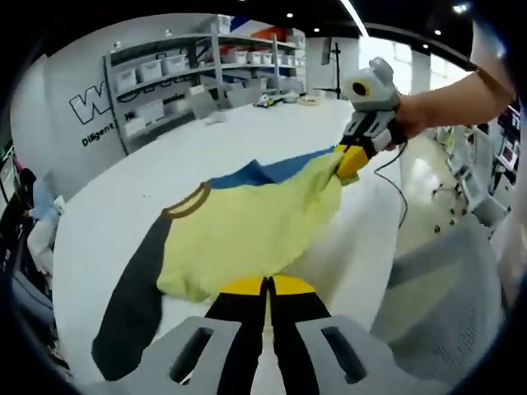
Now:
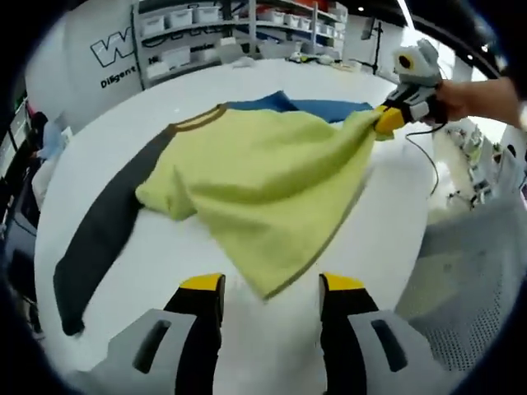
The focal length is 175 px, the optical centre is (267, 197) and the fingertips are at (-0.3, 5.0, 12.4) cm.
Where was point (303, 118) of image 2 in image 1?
[277, 189]
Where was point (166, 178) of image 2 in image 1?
[177, 266]
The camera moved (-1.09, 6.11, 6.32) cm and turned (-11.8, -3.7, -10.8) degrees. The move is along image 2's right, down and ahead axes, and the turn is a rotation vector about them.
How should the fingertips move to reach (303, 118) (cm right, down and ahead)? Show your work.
Match in image 1: (277, 189)
Lens distortion: too large to triangulate
Estimated depth ≈ 25.8 cm
Right of the camera ≈ 5.9 cm
Down from the camera ≈ -12.8 cm
Offset = (right, down, depth) - fingertips = (5.9, -12.8, 25.8) - (-0.3, 5.0, 12.4) = (6.2, -17.8, 13.4) cm
If I closed now, would that point be between the fingertips? no
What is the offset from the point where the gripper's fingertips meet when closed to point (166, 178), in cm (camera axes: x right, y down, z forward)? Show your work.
Match in image 1: (177, 266)
Lens distortion: too large to triangulate
Estimated depth ≈ 17.6 cm
Right of the camera ≈ -11.5 cm
Down from the camera ≈ -2.1 cm
Offset = (right, down, depth) - fingertips = (-11.5, -2.1, 17.6) - (-0.3, 5.0, 12.4) = (-11.2, -7.1, 5.2) cm
If I closed now, would that point be between the fingertips? no
